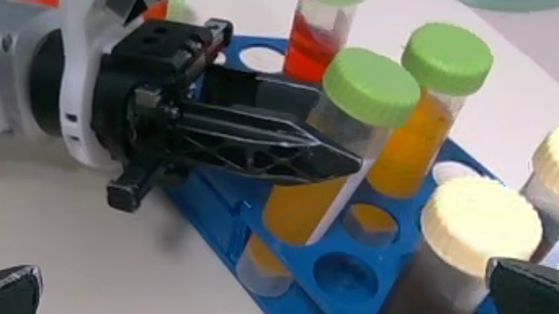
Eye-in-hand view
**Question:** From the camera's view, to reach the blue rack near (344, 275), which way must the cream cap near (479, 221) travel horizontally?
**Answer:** Left.

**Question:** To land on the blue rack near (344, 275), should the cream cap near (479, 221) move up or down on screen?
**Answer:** Down.

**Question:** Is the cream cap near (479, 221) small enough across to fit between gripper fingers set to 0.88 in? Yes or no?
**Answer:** No.

